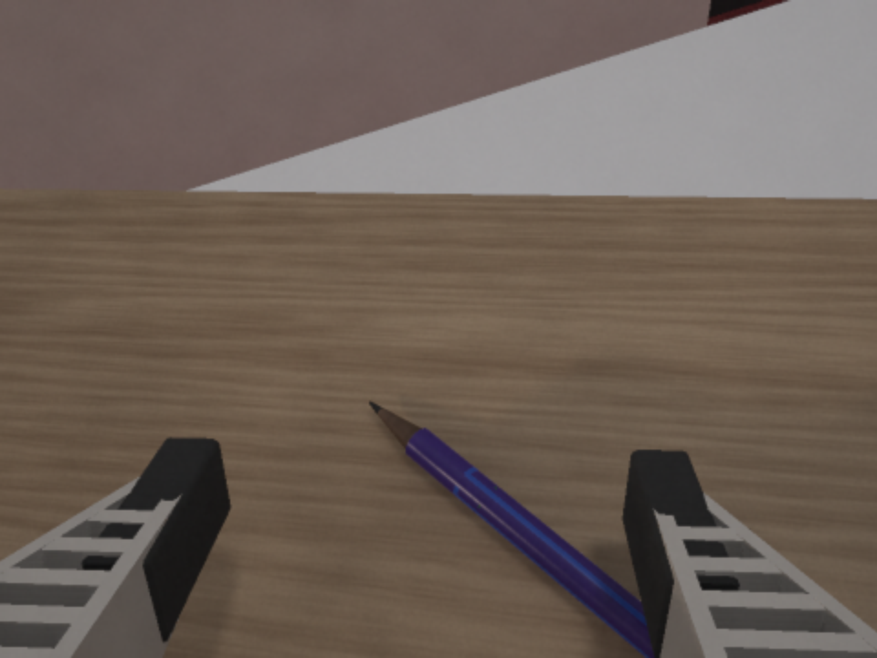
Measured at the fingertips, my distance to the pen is 27mm.
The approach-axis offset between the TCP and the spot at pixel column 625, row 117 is 118mm.
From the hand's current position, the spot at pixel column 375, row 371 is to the left.
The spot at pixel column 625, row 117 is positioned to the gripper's right.
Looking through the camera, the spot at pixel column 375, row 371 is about 174mm away.
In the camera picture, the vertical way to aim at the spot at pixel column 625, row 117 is up.
